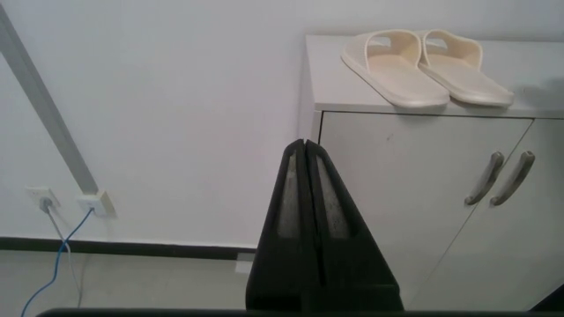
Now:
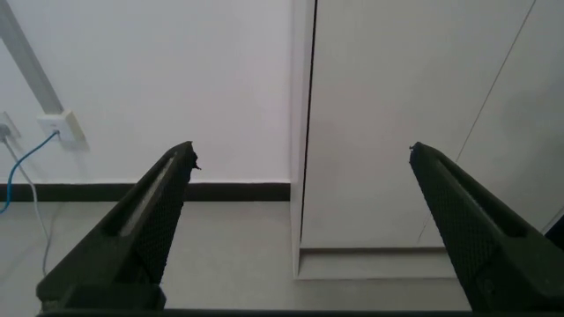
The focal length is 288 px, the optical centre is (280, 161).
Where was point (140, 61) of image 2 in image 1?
[166, 163]
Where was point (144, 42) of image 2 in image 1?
[171, 151]
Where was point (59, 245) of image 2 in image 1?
[90, 295]
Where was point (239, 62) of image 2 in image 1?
[250, 168]
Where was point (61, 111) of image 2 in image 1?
[96, 191]
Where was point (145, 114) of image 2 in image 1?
[168, 197]
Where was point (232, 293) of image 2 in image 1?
out of view
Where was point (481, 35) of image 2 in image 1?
[438, 229]
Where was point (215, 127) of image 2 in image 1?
[227, 209]
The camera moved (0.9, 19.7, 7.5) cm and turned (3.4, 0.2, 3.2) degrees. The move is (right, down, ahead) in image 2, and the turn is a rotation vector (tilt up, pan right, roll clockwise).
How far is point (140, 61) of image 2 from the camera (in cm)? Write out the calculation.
Same point in image 1: (166, 163)
Lens distortion: small
With the camera's turn undone = (166, 163) rotated by (-3.4, -0.2, -3.2) degrees = (165, 187)
Disparity in y = 187 - 61 = 126 px
Pixels from centre = 187 - 161 = 26 px
Depth = (focal length × move down - pixels from centre × move ahead) / disparity = (288 × 19.7 - 26 × 7.5) / 126 = (5673.6 - 195) / 126 = 5478.6 / 126 = 43.5 cm
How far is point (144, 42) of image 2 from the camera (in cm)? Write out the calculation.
Same point in image 1: (171, 151)
Lens distortion: small
With the camera's turn undone = (171, 151) rotated by (-3.4, -0.2, -3.2) degrees = (170, 174)
Disparity in y = 174 - 42 = 132 px
Pixels from centre = 174 - 161 = 13 px
Depth = (focal length × move down - pixels from centre × move ahead) / disparity = (288 × 19.7 - 13 × 7.5) / 132 = (5673.6 - 97.5) / 132 = 5576.1 / 132 = 42.2 cm
